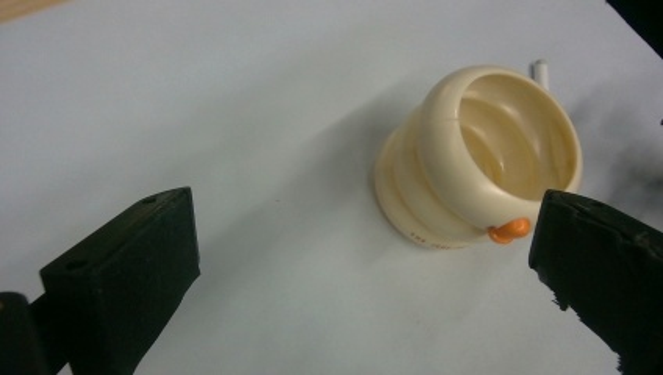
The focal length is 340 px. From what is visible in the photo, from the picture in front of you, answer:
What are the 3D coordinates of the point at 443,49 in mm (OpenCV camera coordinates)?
(109, -136, 331)

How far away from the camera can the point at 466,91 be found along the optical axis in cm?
20.6

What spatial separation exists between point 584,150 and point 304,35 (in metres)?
0.295

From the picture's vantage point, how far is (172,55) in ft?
0.844

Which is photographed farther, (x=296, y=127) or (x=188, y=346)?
(x=296, y=127)

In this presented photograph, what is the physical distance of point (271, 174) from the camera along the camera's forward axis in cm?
24.8

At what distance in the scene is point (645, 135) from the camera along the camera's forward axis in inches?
14.33

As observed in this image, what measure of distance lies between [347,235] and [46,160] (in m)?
0.203

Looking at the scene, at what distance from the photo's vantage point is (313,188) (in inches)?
9.95

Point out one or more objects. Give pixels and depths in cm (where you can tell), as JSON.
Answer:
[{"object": "small orange knob", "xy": [507, 230], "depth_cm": 17.8}, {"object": "holder", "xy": [476, 161]}]

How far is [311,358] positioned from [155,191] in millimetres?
150

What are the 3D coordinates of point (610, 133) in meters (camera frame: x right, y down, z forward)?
(0.292, -0.057, 0.352)

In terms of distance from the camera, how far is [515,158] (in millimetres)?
230

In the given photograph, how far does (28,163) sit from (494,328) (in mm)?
339

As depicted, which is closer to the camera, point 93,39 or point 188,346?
point 188,346

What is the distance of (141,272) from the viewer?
0.224ft

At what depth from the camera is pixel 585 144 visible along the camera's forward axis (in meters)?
0.339

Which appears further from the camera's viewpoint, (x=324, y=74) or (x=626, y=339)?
(x=324, y=74)
